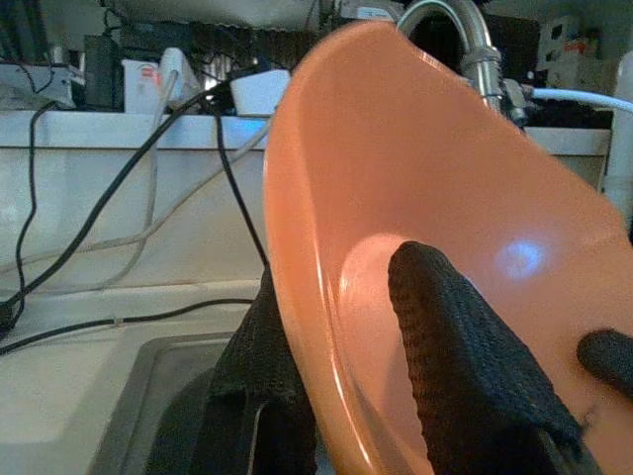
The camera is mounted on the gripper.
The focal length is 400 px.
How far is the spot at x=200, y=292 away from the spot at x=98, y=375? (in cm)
Just about 14.7 cm.
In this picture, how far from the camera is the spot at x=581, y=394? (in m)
Estimated at 0.156 m.
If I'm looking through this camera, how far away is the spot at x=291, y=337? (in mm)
63 mm.
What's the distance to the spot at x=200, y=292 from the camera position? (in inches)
Maybe 19.3 in.
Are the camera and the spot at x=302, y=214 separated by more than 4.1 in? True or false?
false
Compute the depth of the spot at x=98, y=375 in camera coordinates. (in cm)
About 36.9 cm.
